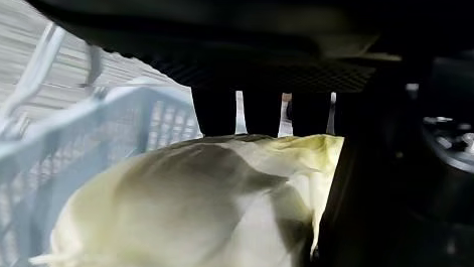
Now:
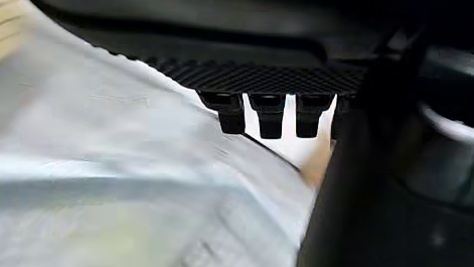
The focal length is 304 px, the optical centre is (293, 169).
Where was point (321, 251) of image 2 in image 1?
on the gripper
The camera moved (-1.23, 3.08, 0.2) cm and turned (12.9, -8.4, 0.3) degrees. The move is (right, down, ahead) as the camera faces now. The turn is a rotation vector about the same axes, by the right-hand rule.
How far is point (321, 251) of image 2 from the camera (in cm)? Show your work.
In image 1: it moves with the camera, so can't triangulate
Estimated depth ≈ 7.0 cm
